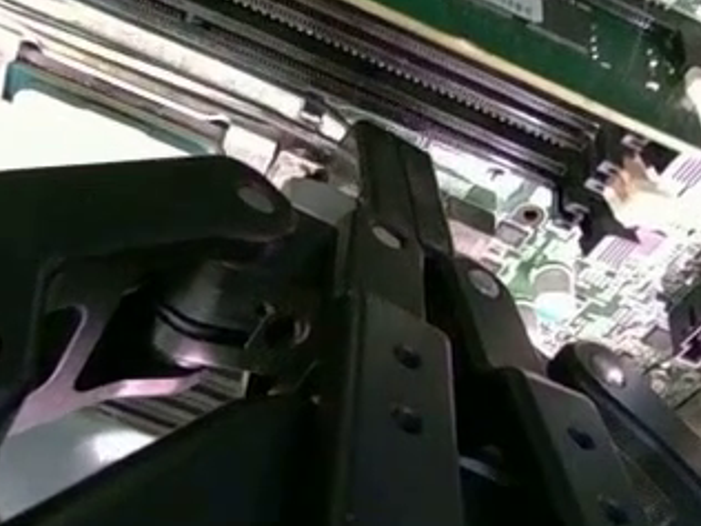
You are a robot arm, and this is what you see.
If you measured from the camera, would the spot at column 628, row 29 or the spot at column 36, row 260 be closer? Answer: spot at column 36, row 260
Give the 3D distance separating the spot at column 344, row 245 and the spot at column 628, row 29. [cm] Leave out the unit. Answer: 5.7
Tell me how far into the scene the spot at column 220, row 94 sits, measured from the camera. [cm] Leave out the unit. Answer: 15.8
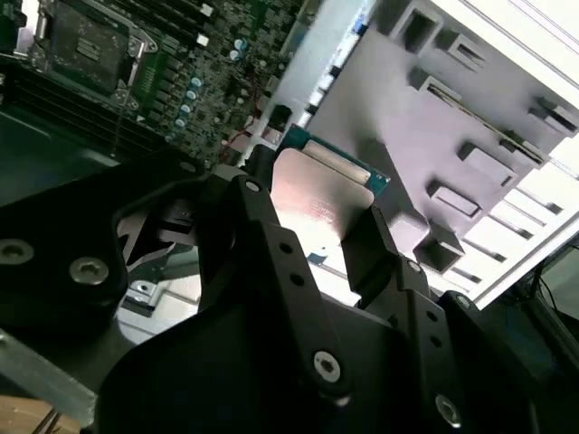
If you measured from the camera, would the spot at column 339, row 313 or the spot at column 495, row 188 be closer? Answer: spot at column 339, row 313
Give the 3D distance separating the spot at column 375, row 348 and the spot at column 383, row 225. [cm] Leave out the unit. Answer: 6.8
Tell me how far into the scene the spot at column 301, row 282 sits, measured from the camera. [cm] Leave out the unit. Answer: 7.9
